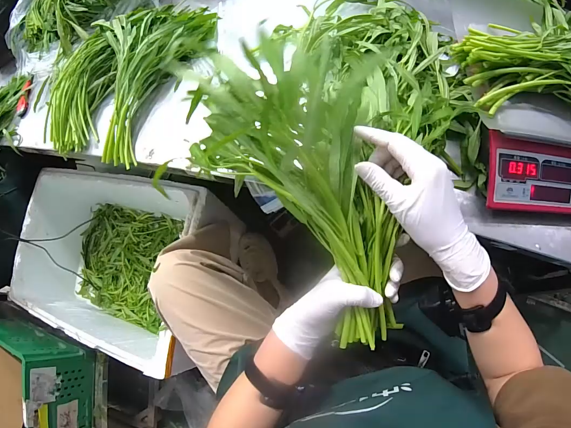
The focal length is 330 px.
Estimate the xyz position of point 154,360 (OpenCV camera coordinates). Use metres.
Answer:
(-0.292, 0.308, 0.633)

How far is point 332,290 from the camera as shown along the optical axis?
1.140 ft

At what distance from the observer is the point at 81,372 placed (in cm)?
74.8

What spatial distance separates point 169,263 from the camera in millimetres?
534

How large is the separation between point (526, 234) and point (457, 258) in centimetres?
24.7

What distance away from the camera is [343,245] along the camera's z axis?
342 mm

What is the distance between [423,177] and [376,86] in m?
0.20

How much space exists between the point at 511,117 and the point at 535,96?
6.7 cm

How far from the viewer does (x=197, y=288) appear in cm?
52.2

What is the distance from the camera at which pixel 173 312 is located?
20.46 inches

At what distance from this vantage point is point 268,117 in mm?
280

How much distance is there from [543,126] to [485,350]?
1.049 ft

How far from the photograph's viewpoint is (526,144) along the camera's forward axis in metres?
0.37

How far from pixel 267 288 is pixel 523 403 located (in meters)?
0.70

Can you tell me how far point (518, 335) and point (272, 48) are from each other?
403 mm

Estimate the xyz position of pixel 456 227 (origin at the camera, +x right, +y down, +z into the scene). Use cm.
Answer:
(16.4, 1.0, 29.0)

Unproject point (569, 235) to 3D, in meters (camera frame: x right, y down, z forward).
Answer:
(0.474, 0.022, 0.407)

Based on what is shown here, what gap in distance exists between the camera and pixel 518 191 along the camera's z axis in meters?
0.40
